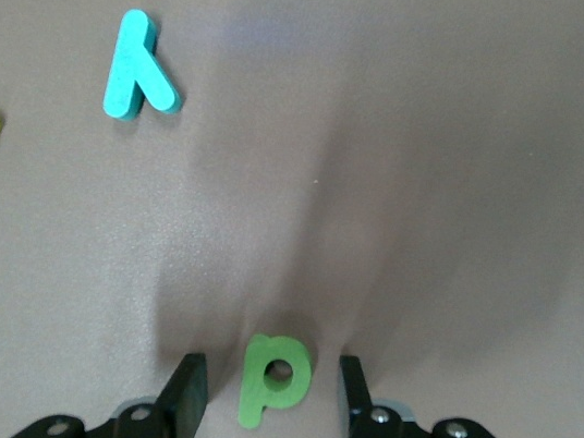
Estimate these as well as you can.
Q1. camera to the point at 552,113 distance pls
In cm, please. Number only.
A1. 14.6

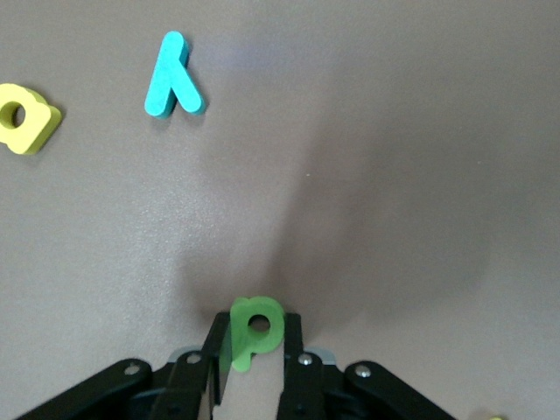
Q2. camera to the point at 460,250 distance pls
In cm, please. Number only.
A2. 15.5

